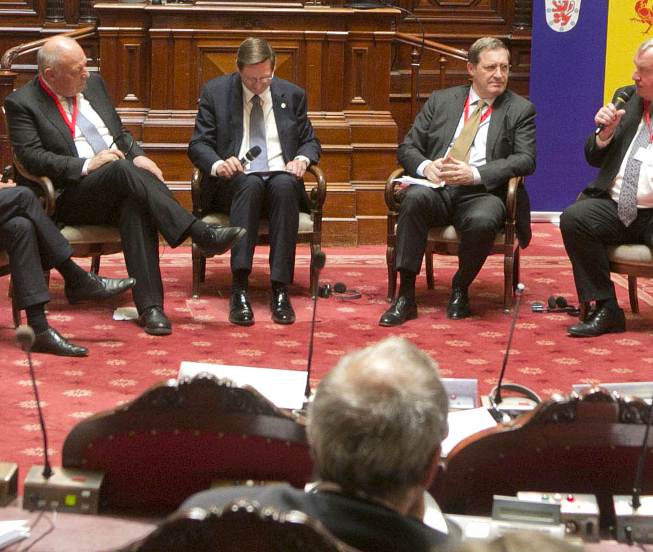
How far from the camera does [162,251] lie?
6899 millimetres

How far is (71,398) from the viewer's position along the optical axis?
14.7 feet

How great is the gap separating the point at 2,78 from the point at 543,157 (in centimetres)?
298

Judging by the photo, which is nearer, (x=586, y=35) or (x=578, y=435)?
(x=578, y=435)

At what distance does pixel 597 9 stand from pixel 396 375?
19.8ft

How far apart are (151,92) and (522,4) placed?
9.39 feet

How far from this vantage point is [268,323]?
18.3 feet

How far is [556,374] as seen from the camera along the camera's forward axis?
16.3 ft

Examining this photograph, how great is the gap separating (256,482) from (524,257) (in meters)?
4.57

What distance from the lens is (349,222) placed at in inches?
273

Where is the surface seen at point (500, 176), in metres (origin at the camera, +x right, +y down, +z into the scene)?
(0.73, -0.42, 5.76)

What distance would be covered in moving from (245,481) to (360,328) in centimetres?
309

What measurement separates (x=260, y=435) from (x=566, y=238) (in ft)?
10.9

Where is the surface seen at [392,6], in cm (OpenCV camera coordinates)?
(37, -152, 767)

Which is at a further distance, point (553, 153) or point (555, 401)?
point (553, 153)

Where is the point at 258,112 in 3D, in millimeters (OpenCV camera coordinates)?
(-298, -716, 5944)

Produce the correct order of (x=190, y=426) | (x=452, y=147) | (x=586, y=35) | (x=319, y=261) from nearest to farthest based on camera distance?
(x=190, y=426)
(x=319, y=261)
(x=452, y=147)
(x=586, y=35)

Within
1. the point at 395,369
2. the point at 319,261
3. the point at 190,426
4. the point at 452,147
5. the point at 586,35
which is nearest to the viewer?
the point at 395,369

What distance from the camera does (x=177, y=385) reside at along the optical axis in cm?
244

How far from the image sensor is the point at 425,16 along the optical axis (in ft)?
28.2

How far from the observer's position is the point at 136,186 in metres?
5.42

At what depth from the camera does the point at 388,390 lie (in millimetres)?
1948

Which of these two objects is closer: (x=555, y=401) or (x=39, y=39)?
(x=555, y=401)
